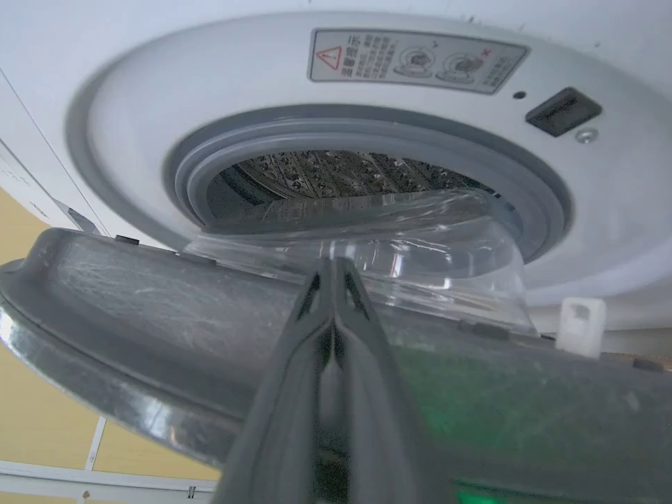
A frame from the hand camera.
between the grey gasket at (372, 129) and the point at (661, 275) which is further from camera
=> point at (661, 275)
Is the point at (599, 83) farther from the camera than the point at (109, 125), or is it the other way around?
=> point at (109, 125)
Depth of the point at (629, 58) from the viewer, in inches?
=> 4
Tell me which of the point at (600, 166) and the point at (567, 235) sits nearer to the lens.
=> point at (600, 166)
Please tell me the depth of the point at (666, 77) as seen from the camera. (in inches)
=> 4
